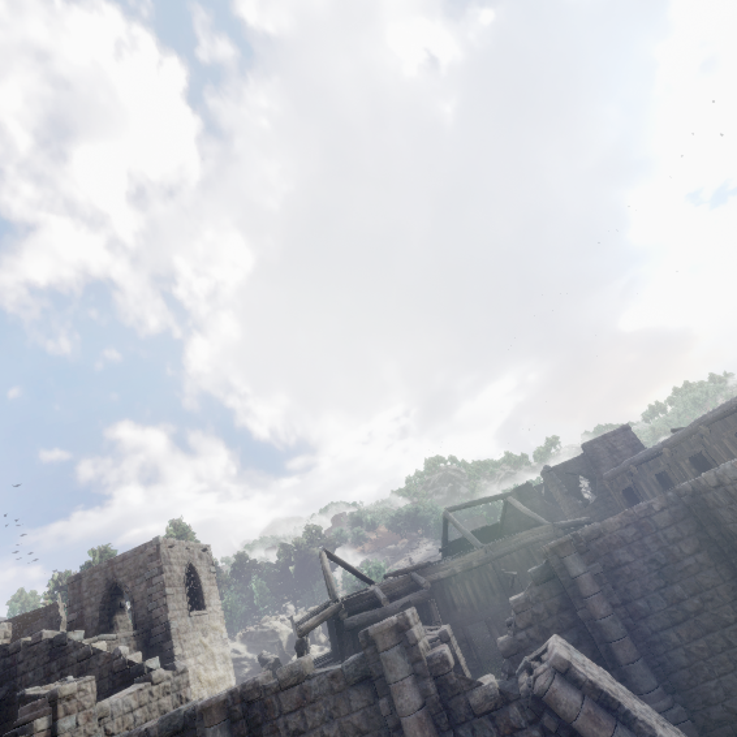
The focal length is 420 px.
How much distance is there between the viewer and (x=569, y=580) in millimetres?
13493

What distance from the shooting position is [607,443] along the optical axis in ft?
107

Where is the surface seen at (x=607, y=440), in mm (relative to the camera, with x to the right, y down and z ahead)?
(18496, 5792, 32783)

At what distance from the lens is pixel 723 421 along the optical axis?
16743mm

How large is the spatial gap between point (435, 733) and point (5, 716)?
1906cm

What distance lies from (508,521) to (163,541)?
77.9 ft

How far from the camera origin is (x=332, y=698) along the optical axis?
9.66 metres

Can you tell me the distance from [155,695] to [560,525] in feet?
73.5

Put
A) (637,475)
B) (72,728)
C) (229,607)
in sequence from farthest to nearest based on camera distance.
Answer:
(229,607)
(637,475)
(72,728)

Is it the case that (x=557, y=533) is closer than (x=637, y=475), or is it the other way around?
(x=637, y=475)

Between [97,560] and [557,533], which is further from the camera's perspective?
[97,560]

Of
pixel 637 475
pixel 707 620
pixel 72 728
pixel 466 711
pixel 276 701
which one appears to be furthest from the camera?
pixel 637 475

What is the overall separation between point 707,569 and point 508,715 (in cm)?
858

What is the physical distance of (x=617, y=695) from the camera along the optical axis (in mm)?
8511

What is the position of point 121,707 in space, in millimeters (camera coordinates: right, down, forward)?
(-7943, 10944, 12863)

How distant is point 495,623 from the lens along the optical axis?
74.3ft

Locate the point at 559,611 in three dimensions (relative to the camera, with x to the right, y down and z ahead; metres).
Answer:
(6.11, 7.89, 13.39)

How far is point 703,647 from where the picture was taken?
40.0 ft

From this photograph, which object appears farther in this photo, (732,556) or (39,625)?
(39,625)

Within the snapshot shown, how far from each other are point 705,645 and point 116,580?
27168 mm

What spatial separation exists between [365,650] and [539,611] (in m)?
6.91

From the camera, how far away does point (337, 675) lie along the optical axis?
984 centimetres

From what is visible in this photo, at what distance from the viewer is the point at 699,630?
12379mm
